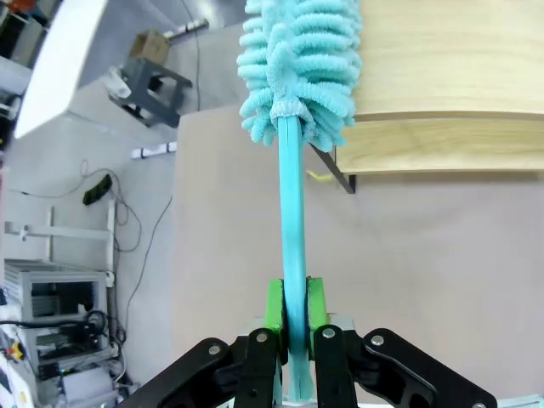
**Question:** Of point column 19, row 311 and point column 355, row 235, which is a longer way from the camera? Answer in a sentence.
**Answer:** Of point column 19, row 311 and point column 355, row 235, the one sitting further away is point column 19, row 311.

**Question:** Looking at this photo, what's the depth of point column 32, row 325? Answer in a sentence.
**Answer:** Point column 32, row 325 appears at a camera distance of 1187 millimeters.

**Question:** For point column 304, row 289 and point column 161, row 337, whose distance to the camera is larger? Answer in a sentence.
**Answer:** Comparing point column 161, row 337 and point column 304, row 289, the more distant object is point column 161, row 337.

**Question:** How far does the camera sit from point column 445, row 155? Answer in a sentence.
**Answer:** By my estimate, point column 445, row 155 is 343 millimeters from the camera.

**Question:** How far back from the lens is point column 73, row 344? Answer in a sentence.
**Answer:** Point column 73, row 344 lies at roughly 1593 millimeters from the camera.

